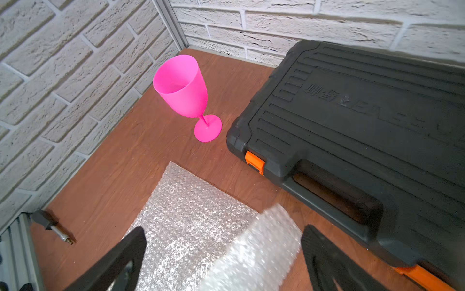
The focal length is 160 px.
Give me the side offset to the hot-pink plastic stemmed goblet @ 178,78, measured from the fingertips.
Left: 95 mm

To point the jaws dead-on at the black case @ 354,117, how much should they move horizontally and vertically in the end effector's frame?
Right: 194 mm / up: 11 mm

Estimate the distance between the fingertips and the bubble wrap sheet @ 191,218.
253 mm

How far ahead along the tool axis is the black case @ 354,117 from the TCP?
174 mm

